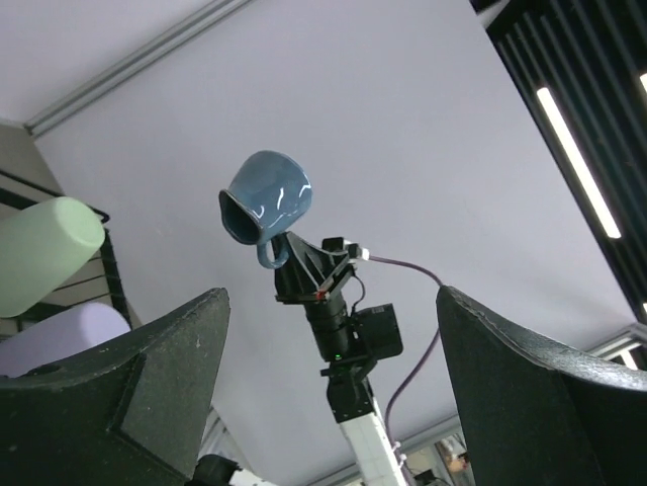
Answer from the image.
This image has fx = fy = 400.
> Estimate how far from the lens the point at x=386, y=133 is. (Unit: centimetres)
82.6
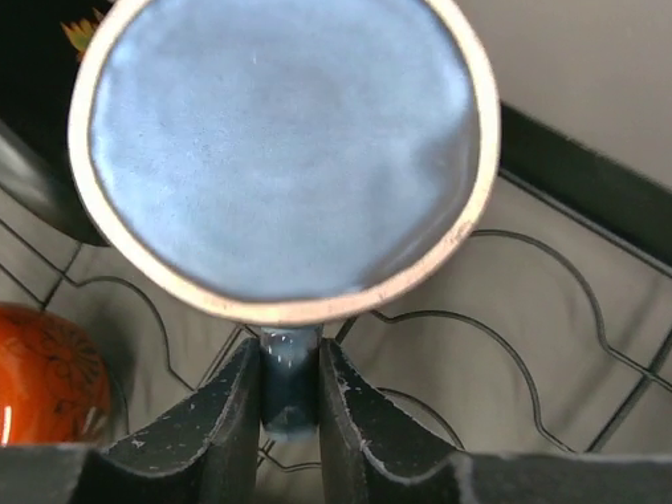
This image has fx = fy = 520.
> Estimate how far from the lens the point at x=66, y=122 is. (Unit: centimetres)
18.4
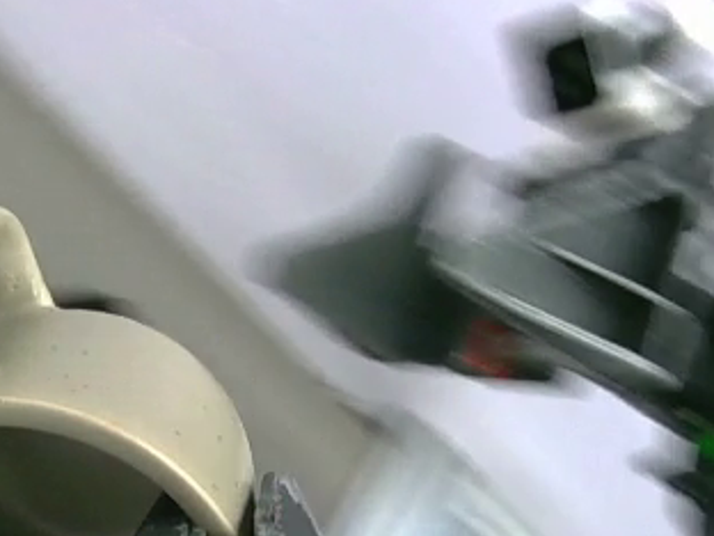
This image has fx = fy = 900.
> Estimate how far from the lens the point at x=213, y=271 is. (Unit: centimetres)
83.7
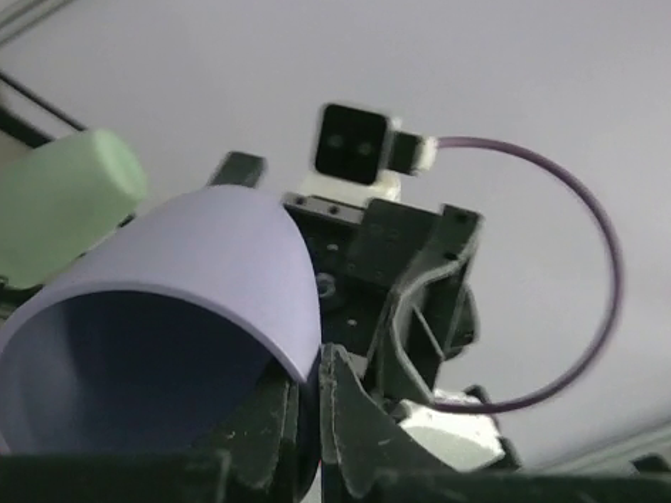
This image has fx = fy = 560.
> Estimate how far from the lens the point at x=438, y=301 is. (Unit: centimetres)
26.4
